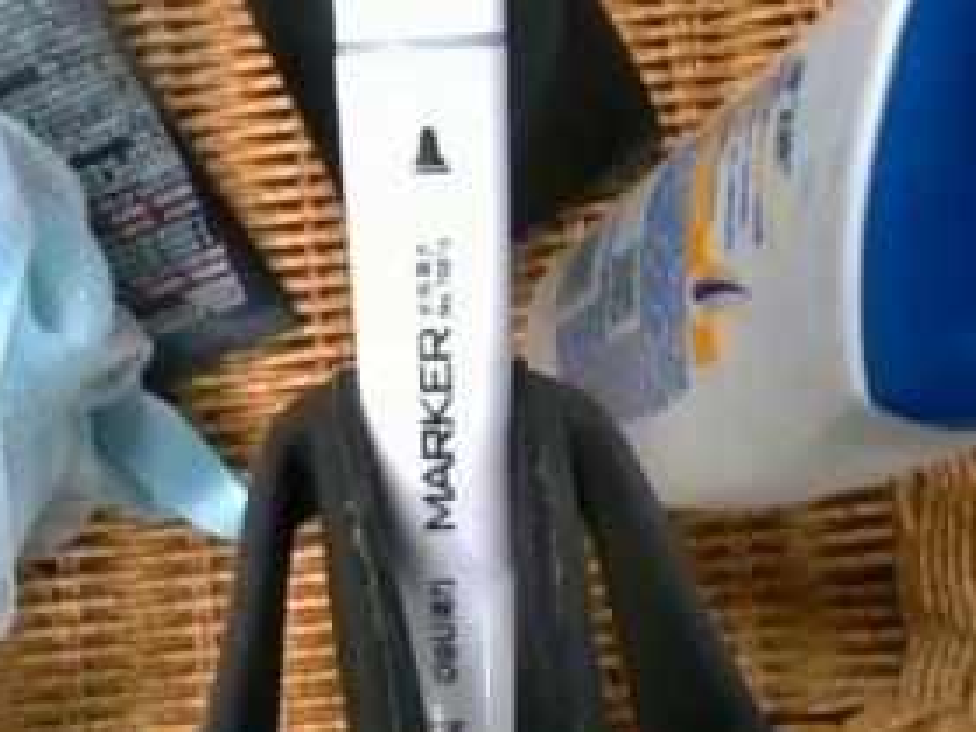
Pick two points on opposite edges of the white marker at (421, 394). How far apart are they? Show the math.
Physical size ≈ 1.4 cm
Edges: (364, 397), (508, 391)
Apparent size = sqrt((508 - 364)^2 + (397 - 391)^2) = 144 px
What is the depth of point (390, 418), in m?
0.107
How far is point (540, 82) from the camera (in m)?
0.221
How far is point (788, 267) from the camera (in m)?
0.126
